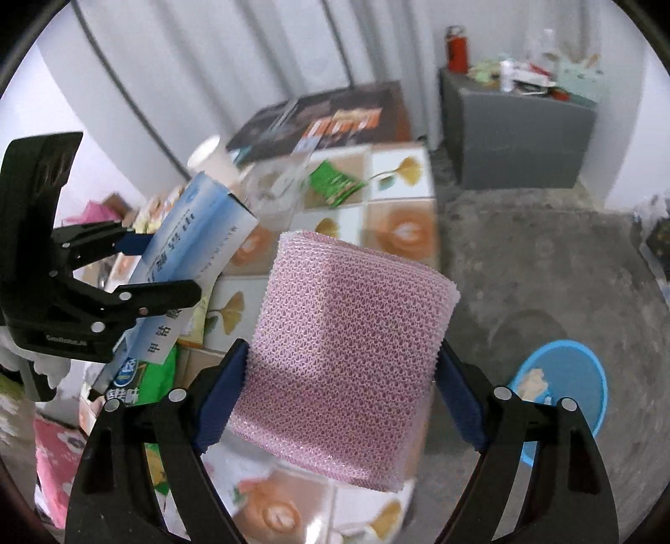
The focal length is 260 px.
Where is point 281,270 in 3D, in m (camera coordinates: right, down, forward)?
(-0.025, -0.004, 0.113)

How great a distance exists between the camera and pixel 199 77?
73.7cm

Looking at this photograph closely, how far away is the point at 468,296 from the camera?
676mm

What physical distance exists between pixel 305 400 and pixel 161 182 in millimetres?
1512

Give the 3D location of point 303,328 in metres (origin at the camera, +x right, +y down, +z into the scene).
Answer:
(-0.014, 0.020, 0.104)

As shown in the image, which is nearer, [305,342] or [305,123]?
[305,342]

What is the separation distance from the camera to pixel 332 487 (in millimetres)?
189

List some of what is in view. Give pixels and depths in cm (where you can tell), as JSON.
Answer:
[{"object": "desk", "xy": [402, 234], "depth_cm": 29.0}, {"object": "clear plastic tub", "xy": [272, 188]}, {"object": "blue bin", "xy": [565, 385]}, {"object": "pink foam mesh sleeve", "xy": [348, 360]}, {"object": "green snack packet", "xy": [335, 180], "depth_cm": 34.8}, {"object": "grey cabinet", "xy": [519, 142], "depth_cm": 65.3}]

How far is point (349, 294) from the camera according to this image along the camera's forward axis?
0.340ft

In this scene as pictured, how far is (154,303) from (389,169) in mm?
341

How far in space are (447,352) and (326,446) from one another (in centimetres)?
6.3

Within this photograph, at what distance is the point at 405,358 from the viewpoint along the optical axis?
9.5 centimetres

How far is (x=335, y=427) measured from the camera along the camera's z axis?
0.09 m

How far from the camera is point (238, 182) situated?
0.43 m

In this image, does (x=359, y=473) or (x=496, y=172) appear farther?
(x=496, y=172)

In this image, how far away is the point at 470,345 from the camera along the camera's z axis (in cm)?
61.0

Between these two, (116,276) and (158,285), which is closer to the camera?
(158,285)

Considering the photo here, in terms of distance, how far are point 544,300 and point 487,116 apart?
1.974 feet
